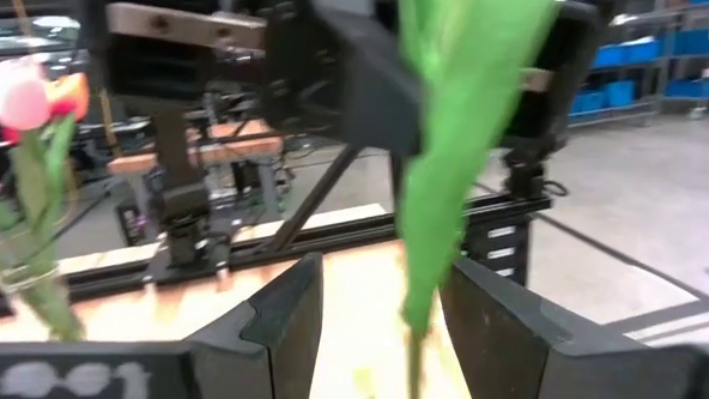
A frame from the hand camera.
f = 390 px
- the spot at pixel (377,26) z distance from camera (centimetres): 10.8
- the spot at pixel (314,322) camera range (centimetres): 8.8
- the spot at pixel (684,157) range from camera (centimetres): 353.1
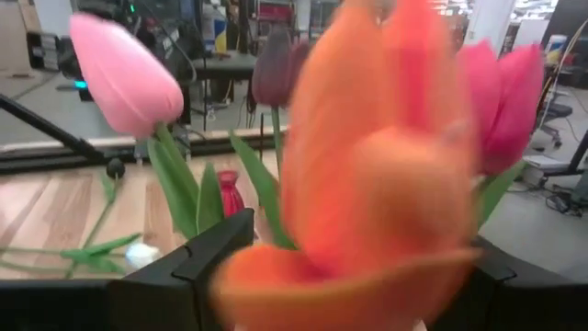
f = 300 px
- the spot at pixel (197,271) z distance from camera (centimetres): 6.2
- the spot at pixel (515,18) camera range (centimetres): 364.6
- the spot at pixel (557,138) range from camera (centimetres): 312.8
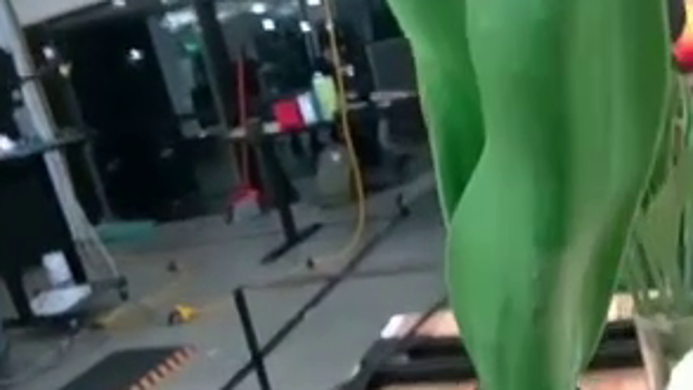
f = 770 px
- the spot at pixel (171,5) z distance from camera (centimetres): 511.9
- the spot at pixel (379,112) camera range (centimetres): 467.6
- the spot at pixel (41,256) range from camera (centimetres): 416.8
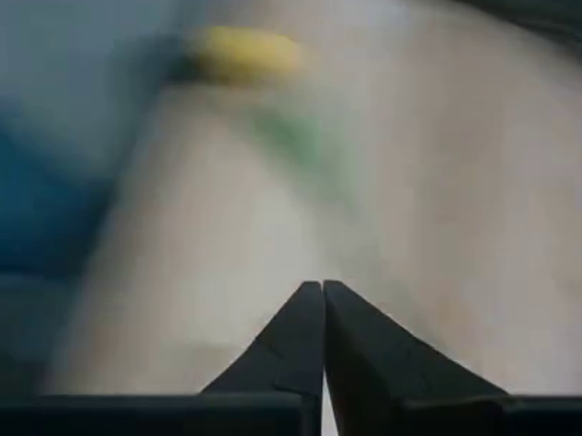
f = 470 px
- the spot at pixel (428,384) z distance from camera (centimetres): 6.1
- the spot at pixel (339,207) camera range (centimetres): 33.8
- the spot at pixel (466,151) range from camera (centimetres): 40.3
